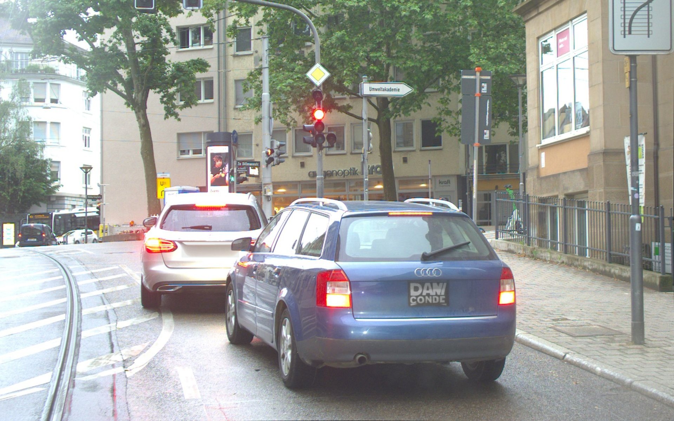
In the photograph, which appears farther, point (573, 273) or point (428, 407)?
point (573, 273)

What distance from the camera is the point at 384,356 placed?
850cm

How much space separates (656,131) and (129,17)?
40382 millimetres

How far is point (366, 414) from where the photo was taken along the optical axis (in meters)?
8.42

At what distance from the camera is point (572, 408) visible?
858cm

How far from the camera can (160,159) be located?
56398 millimetres

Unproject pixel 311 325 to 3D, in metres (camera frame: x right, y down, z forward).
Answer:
(-0.17, 0.88, 8.92)

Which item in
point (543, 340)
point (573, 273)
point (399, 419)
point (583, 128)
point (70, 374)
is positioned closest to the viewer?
point (399, 419)

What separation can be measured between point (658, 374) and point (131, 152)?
2407 inches

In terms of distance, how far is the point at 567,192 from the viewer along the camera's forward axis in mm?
22946

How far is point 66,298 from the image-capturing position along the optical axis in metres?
16.8

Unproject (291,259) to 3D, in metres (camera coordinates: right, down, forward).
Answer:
(-0.34, 0.43, 9.60)

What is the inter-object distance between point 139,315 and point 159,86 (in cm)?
4278

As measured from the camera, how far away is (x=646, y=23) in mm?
11304

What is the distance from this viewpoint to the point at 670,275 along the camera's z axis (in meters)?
17.2

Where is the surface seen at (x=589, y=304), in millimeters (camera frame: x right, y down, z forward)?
(3201, 1231, 15138)

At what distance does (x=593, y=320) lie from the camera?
13499 millimetres

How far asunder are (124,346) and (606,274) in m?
9.87

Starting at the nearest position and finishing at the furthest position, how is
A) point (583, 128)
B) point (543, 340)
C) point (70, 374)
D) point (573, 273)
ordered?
1. point (70, 374)
2. point (543, 340)
3. point (573, 273)
4. point (583, 128)

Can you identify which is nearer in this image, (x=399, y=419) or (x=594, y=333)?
(x=399, y=419)

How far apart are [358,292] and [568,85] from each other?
15702 mm

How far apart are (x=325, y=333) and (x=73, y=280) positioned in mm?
11999

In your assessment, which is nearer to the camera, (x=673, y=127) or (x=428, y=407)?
(x=428, y=407)
